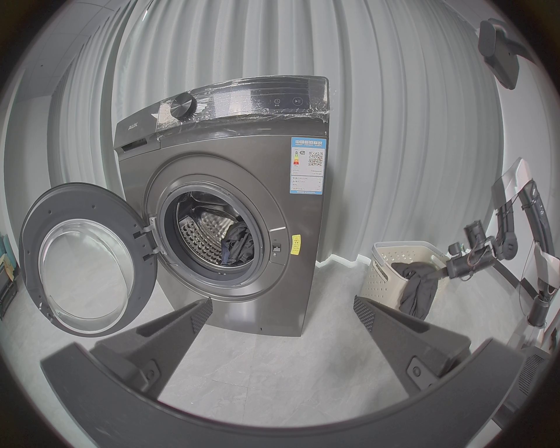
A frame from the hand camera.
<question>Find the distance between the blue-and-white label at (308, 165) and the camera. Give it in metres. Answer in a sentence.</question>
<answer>The estimated depth of the blue-and-white label at (308, 165) from the camera is 0.277 metres.</answer>
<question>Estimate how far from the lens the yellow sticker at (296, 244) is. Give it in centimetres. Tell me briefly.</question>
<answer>The yellow sticker at (296, 244) sits 34.9 centimetres from the camera.</answer>
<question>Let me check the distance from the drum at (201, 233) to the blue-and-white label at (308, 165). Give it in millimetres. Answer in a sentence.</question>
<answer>The blue-and-white label at (308, 165) lies at a distance from the drum at (201, 233) of about 629 millimetres.</answer>
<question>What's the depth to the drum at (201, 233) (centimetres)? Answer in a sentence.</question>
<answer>Along the camera's viewing axis, the drum at (201, 233) is 69.5 centimetres out.</answer>
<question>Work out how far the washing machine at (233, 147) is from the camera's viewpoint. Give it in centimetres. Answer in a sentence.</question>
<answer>The washing machine at (233, 147) is at a depth of 27.2 centimetres.</answer>
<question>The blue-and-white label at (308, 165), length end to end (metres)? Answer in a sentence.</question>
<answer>At full length, the blue-and-white label at (308, 165) measures close to 0.109 metres.</answer>
